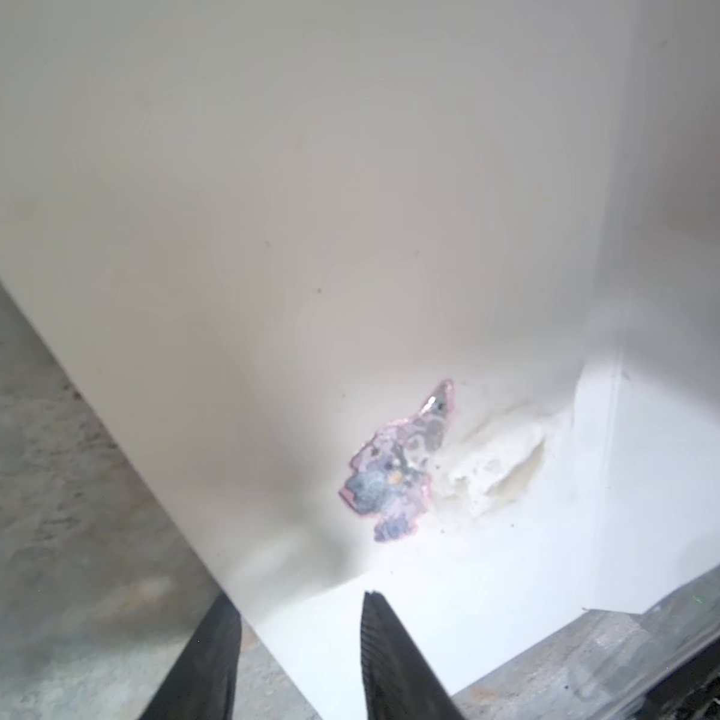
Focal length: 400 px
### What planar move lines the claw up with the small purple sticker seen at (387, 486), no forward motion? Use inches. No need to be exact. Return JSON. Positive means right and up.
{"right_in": 1, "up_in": 1}

